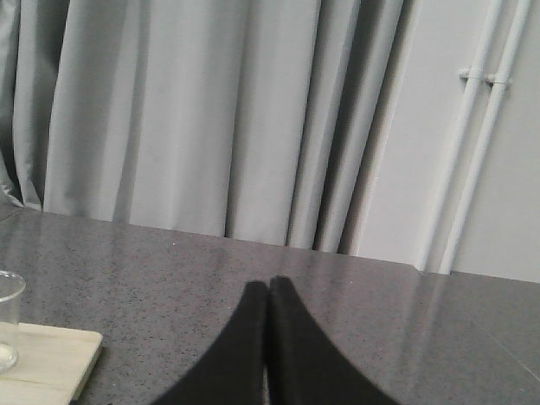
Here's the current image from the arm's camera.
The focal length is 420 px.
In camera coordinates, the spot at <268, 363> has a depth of 3 in.
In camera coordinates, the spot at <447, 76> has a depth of 28 in.
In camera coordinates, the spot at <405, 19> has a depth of 27 in.
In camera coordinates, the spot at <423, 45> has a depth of 27 in.
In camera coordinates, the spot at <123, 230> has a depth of 27 in.
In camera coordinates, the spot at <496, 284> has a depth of 30 in.
